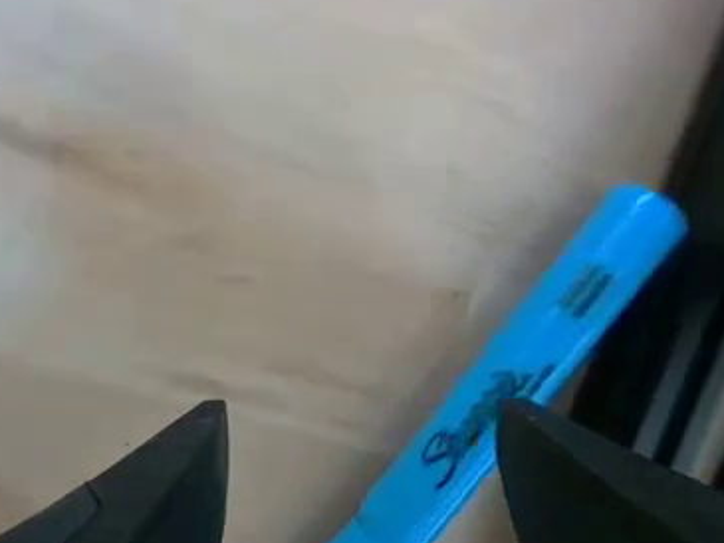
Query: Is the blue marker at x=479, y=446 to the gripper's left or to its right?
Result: Right.
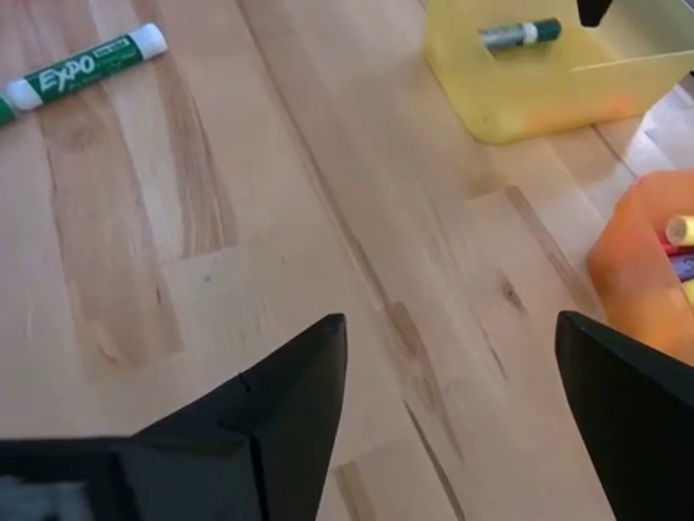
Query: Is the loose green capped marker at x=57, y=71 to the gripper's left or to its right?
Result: Left.
